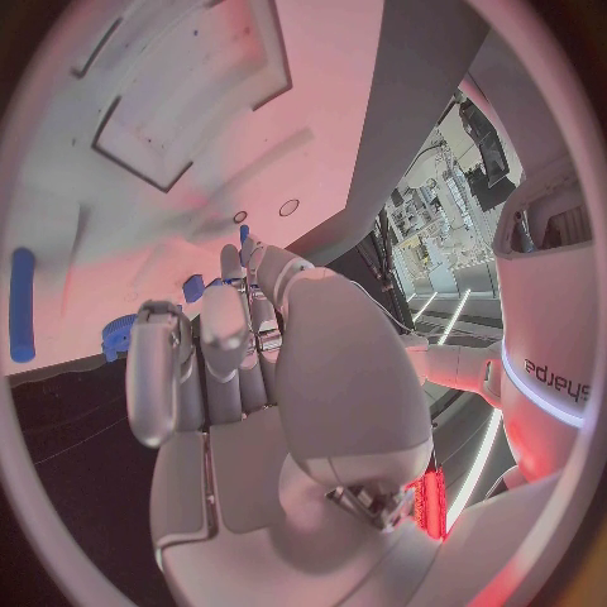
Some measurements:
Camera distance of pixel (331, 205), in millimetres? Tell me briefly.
Somewhere near 219 millimeters.
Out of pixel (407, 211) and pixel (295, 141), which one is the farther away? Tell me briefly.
The farther one is pixel (407, 211).
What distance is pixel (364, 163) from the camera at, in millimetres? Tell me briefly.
The camera is 163 millimeters from pixel (364, 163).
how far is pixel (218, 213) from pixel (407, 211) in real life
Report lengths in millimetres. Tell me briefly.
My estimate is 3391 millimeters.
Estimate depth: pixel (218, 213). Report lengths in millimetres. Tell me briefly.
Roughly 114 millimeters.
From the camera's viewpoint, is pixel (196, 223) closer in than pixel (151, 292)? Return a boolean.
True
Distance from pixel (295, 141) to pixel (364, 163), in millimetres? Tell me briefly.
Estimated: 110 millimeters.
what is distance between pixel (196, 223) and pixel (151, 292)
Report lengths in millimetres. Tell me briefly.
Roughly 89 millimeters in a straight line.
